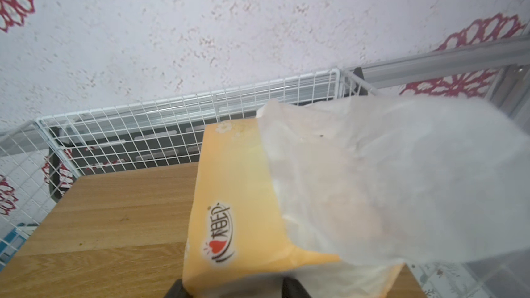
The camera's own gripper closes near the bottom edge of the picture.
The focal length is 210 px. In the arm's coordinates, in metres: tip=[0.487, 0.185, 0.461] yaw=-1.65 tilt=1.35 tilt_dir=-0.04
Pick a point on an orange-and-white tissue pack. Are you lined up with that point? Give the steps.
Orange-and-white tissue pack: pixel (342, 188)
Going straight down, the gripper lands at: (237, 292)
Offset right in the picture ≈ 0.053 m
Offset up in the picture ≈ 0.029 m
Picture right, in the arm's axes = (cos(yaw), sin(yaw)) = (cos(-1.65), sin(-1.65)) = (-0.079, -0.997)
Picture up, in the arm's axes = (-sin(yaw), cos(yaw)) = (0.997, -0.079)
Move = offset right × picture right + offset up × picture up = 0.053 × (-0.079, -0.997) + 0.029 × (0.997, -0.079) = (0.025, -0.055) m
Target = tip + move = (0.487, 0.185) + (0.025, -0.055) = (0.512, 0.130) m
Distance to move = √(0.025² + (-0.055)²) = 0.060 m
Lined up (within 0.02 m)? 0.060 ≥ 0.02, so no
